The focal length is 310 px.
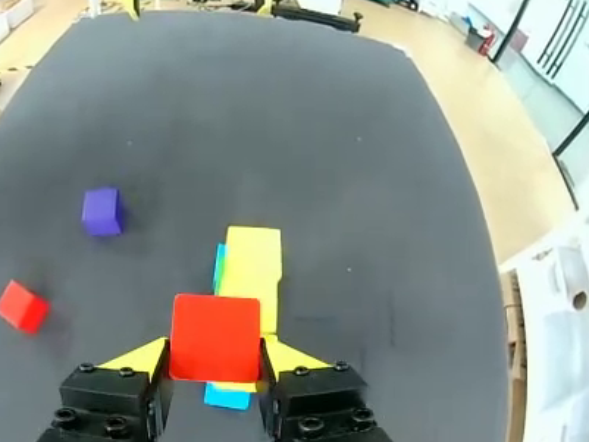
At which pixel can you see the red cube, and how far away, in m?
(218, 338), 0.093 m

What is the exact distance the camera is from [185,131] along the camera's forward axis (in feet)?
1.031

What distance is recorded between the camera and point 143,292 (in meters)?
0.223

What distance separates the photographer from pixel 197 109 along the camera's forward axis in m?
0.335

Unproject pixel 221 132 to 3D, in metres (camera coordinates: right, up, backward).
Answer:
(-0.078, 0.098, -0.325)

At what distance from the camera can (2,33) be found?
1418 millimetres

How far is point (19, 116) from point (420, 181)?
0.528 metres

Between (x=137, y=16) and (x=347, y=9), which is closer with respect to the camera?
(x=137, y=16)

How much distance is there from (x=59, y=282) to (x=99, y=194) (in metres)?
0.086

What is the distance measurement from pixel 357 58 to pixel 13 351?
620 millimetres

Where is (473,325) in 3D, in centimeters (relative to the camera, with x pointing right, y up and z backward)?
(20.6, -11.0, -29.0)

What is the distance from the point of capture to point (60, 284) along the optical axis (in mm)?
204

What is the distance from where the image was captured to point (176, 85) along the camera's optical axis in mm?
349

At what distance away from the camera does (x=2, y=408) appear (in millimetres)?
132

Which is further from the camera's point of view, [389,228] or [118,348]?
[389,228]

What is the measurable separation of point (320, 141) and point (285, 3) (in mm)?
2505

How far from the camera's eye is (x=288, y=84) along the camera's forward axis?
39.8cm
